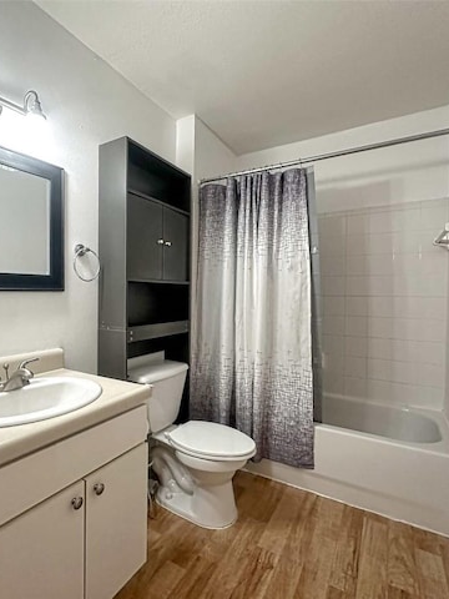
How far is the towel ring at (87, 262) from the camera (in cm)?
155.8
